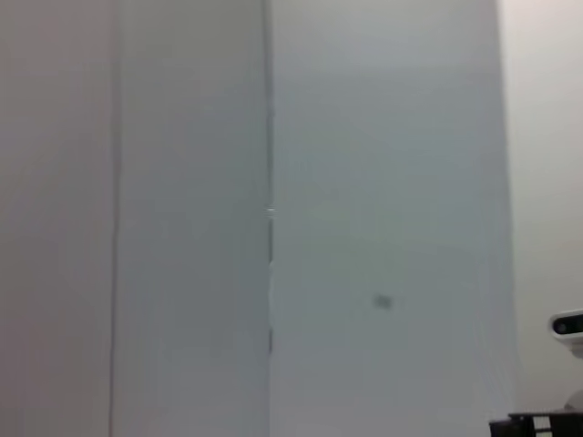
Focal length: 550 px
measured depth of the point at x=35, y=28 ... 54 cm.
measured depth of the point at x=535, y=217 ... 232 cm.
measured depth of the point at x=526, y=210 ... 233 cm.
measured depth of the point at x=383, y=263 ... 92 cm.
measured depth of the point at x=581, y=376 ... 228 cm.
